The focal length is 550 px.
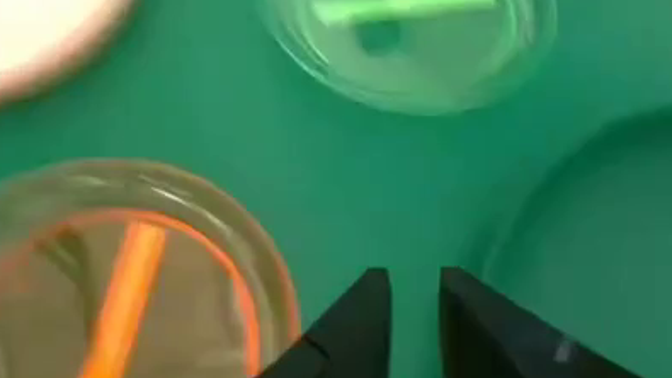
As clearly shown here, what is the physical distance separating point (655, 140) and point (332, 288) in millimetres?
181

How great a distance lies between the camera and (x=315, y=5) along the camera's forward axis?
292 mm

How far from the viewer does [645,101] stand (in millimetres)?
281

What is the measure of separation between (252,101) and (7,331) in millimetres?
141

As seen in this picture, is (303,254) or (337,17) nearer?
(303,254)

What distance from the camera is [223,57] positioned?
0.911 feet

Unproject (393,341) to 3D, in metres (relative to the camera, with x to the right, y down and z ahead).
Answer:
(0.024, 0.063, 0.227)

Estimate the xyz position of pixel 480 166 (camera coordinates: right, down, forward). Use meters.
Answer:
(0.069, -0.011, 0.261)

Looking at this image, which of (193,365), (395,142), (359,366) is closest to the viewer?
(359,366)

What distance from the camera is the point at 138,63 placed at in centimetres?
27.5

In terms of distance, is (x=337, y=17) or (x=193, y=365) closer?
(x=193, y=365)

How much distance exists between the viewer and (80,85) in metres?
0.269

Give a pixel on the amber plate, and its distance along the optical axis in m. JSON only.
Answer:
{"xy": [68, 312], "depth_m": 0.226}

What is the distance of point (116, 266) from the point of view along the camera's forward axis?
0.768ft

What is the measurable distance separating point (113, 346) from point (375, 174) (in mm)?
131

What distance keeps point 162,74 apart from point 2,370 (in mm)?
145

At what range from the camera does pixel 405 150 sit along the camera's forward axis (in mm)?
262

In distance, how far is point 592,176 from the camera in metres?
0.262
